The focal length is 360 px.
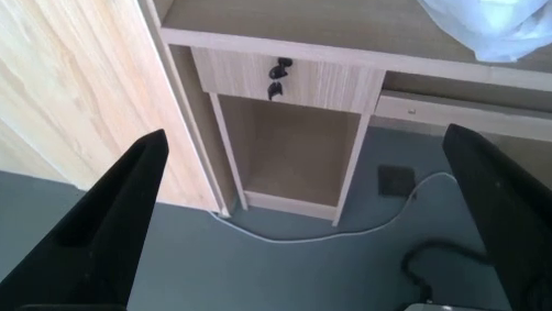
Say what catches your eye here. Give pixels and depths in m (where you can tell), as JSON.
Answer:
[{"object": "small drawer", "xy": [287, 77], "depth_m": 0.523}, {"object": "white shopping bag", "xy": [479, 0], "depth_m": 0.387}, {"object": "white cable", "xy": [298, 241]}, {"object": "open cubby", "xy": [293, 159], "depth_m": 1.013}]

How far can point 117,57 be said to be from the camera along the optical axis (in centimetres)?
52.5

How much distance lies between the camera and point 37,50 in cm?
54.0

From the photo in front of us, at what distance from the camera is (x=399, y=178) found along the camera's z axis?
1098 mm

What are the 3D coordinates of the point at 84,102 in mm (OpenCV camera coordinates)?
(-349, -96, 644)

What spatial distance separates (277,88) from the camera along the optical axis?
51.5 cm

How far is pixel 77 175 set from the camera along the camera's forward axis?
94.9cm

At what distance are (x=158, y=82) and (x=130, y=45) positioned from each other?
7.6 centimetres

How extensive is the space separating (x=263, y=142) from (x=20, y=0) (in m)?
0.675

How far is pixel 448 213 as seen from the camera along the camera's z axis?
3.434 ft

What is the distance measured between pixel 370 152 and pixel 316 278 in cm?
43.8

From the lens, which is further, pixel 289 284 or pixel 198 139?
pixel 289 284

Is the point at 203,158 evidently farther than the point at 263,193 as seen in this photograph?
No

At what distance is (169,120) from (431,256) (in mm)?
784

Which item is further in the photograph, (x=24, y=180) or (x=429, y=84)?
(x=24, y=180)

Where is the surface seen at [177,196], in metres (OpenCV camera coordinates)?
(-0.260, 0.108, 0.947)

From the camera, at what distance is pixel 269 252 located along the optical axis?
100.6cm

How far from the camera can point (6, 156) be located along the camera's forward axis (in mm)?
952
